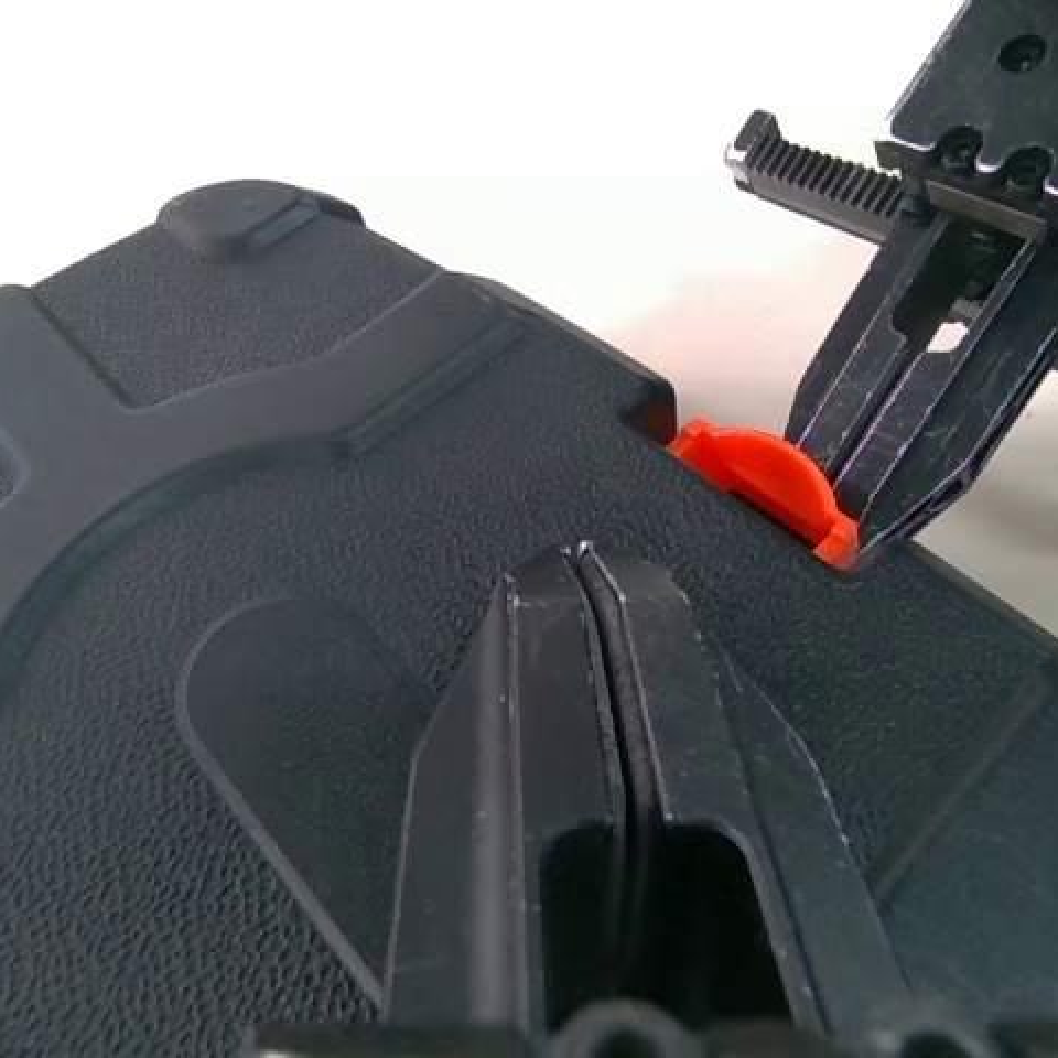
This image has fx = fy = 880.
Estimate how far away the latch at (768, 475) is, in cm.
12.1
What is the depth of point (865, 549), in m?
0.120
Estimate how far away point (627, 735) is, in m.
0.066
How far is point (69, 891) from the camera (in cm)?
8.9
